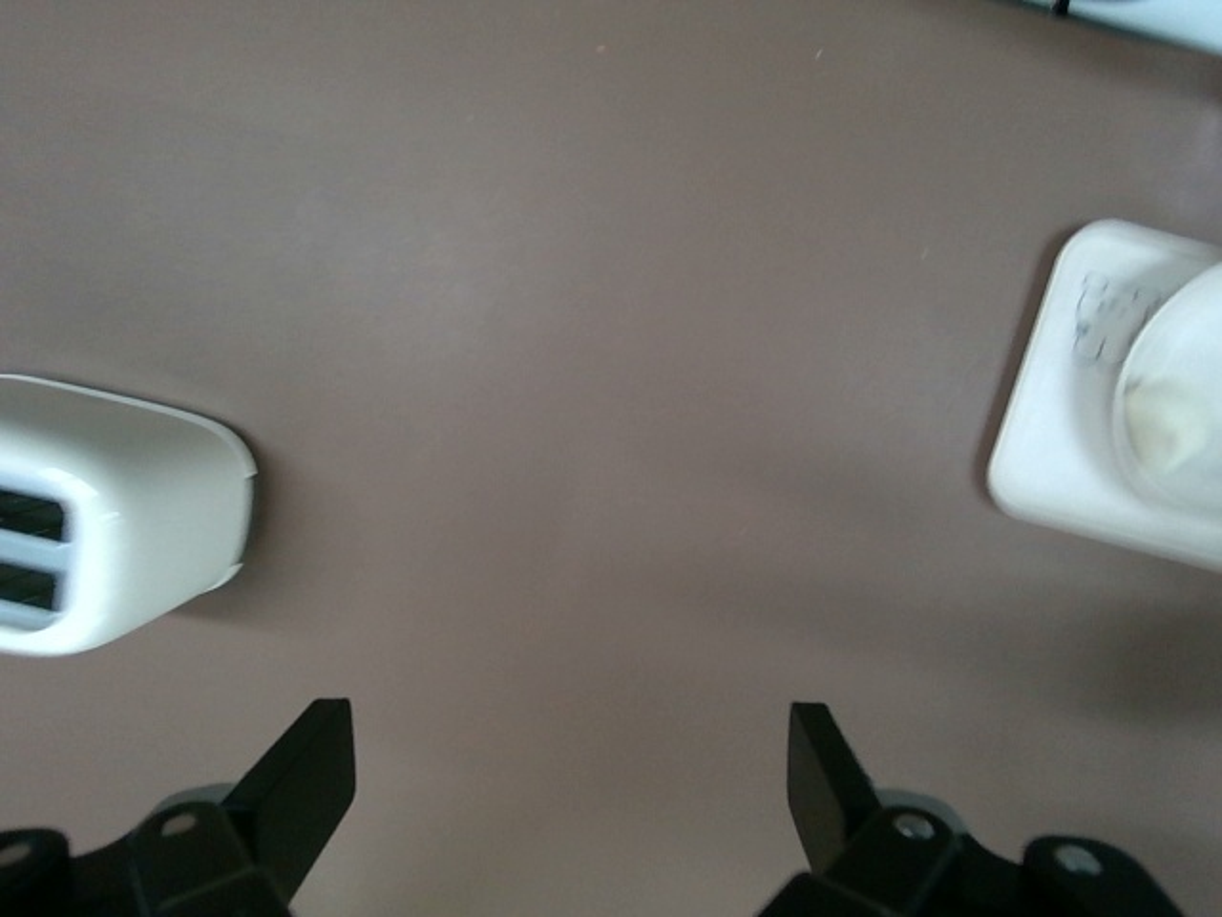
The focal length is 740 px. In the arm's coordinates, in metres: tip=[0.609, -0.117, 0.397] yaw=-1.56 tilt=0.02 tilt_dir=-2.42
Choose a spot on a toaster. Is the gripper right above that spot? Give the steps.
Toaster: pixel (115, 516)
Spot straight below the gripper: (597, 494)
Offset right in the image ~ -0.269 m
Offset up in the image ~ 0.014 m, after correcting for the viewing angle (in raw pixels, the point is below the landing spot)
Image right, in the arm's axes = (cos(yaw), sin(yaw)) = (cos(-1.56), sin(-1.56)) = (0.011, -1.000)
Image up, in the arm's axes = (-sin(yaw), cos(yaw)) = (1.000, 0.011)
Move = offset right * image right + offset up * image up = -0.269 * (0.011, -1.000) + 0.014 * (1.000, 0.011) = (0.011, 0.269) m
New position = tip + move = (0.609, -0.117) + (0.011, 0.269) = (0.620, 0.152) m
Length of the move = sqrt(0.011**2 + 0.269**2) = 0.269 m
Lined up (within 0.02 m)? 0.269 >= 0.02, so no
